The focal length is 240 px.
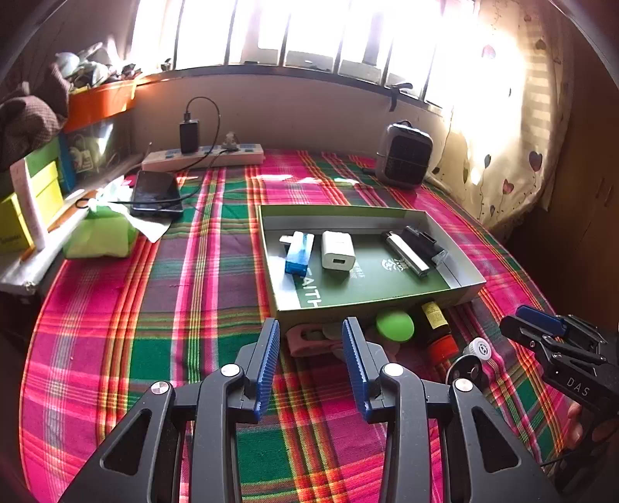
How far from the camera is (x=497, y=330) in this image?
0.214 m

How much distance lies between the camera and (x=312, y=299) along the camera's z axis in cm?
21.2

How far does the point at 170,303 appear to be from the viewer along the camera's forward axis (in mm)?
184

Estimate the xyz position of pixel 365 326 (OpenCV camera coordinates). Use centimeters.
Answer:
(4.8, 5.4, 19.3)

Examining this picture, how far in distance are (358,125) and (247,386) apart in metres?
0.658

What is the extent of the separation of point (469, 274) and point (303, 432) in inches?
10.01

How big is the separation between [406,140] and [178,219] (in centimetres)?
43.5

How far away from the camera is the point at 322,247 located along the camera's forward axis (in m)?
0.252

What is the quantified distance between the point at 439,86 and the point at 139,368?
2.953 ft

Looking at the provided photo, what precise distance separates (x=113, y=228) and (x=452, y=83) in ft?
2.939

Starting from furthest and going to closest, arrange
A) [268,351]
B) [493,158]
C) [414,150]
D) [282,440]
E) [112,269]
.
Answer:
[493,158] > [414,150] > [112,269] > [282,440] > [268,351]

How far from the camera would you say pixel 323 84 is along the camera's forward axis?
1.565 ft

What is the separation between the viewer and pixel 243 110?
0.486 metres

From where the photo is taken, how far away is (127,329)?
0.508 ft

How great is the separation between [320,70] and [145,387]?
0.695 meters

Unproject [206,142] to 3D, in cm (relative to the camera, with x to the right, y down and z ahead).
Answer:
(-26.0, -30.7, 51.4)

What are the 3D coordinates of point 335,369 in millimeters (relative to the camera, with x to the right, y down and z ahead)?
(20, 81, 168)

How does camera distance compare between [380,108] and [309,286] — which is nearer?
[309,286]

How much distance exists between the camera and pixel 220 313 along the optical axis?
0.188 m

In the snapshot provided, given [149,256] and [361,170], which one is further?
[361,170]

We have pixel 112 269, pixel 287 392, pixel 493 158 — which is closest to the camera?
pixel 287 392

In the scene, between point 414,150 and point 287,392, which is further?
point 414,150

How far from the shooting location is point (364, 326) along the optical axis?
193 millimetres
